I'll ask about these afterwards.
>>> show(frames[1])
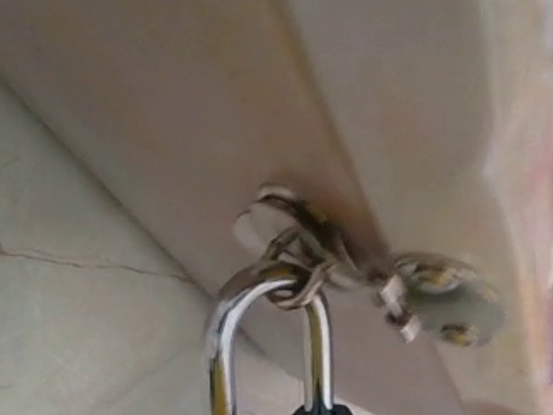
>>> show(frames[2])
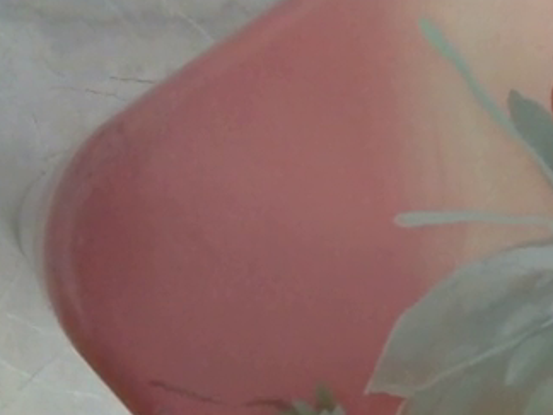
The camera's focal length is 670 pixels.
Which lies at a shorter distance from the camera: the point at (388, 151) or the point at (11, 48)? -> point at (388, 151)
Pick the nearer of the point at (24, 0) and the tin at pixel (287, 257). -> tin at pixel (287, 257)
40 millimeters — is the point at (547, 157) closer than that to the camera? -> nope
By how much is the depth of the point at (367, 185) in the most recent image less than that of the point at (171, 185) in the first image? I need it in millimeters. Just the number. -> 41
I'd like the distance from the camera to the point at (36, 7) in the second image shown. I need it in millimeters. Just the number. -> 133
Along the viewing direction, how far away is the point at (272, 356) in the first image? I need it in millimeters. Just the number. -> 198
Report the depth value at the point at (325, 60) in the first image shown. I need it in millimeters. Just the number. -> 65
